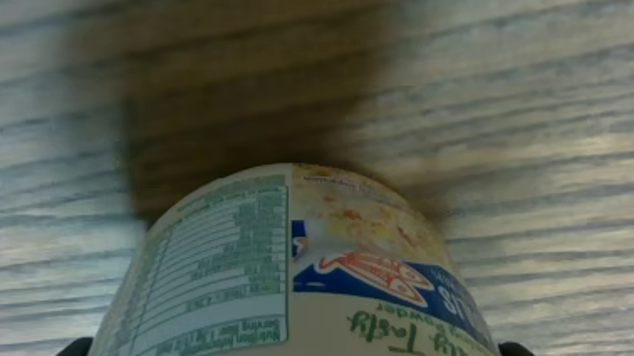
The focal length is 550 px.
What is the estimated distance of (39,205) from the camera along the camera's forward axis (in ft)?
0.360

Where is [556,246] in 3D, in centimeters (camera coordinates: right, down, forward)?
(5.5, 1.6, 12.5)

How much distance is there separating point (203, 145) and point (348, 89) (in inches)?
1.17

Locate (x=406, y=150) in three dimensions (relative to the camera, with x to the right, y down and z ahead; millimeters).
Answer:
(18, -6, 110)

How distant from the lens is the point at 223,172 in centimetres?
10.9

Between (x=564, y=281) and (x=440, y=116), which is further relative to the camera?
(x=564, y=281)

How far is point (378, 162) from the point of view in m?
0.110

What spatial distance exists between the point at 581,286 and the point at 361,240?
0.265 ft

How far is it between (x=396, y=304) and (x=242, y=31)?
0.055 m

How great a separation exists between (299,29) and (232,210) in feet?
0.114

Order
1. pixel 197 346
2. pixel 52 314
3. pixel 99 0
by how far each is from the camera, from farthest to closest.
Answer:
pixel 52 314, pixel 99 0, pixel 197 346

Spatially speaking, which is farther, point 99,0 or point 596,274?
point 596,274

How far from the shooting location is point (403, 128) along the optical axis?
10.7 cm

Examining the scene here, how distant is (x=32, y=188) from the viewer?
0.353ft

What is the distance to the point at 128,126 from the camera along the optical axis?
103mm

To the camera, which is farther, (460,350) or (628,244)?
(628,244)

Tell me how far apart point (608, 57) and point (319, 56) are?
5.5 cm

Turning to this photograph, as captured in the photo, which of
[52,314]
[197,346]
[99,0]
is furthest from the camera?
[52,314]

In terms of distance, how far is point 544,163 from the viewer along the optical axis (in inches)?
4.48

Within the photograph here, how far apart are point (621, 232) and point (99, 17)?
0.119 metres

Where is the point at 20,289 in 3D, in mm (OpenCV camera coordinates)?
(-66, 25, 120)

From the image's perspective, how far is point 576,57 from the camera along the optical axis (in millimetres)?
102

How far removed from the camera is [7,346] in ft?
0.421
